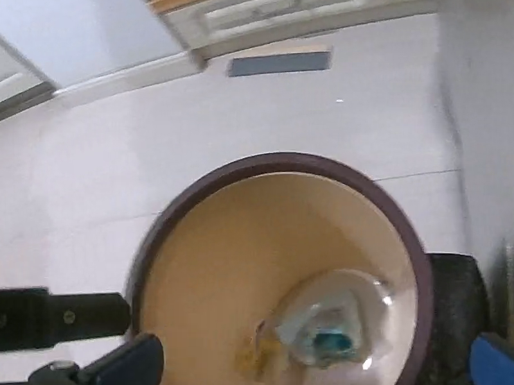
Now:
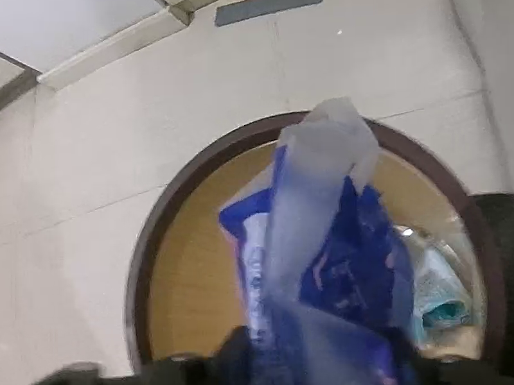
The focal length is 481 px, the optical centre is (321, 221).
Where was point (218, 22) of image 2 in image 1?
[230, 73]
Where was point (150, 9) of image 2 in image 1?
[170, 49]
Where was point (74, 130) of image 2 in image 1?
[80, 148]
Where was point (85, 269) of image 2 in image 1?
[69, 279]
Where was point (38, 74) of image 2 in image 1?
[55, 89]
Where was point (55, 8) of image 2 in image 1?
[85, 30]
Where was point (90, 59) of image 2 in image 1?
[107, 84]
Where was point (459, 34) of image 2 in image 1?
[445, 115]
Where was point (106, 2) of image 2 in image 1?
[133, 35]
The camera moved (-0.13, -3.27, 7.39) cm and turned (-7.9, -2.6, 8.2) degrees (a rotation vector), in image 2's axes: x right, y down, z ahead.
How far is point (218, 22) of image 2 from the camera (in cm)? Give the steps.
Match in image 1: (230, 73)
Lens distortion: too large to triangulate
Depth by eye: about 94.8 cm
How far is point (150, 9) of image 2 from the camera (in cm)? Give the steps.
Match in image 1: (170, 49)
Lens distortion: too large to triangulate
Depth by eye: about 92.2 cm
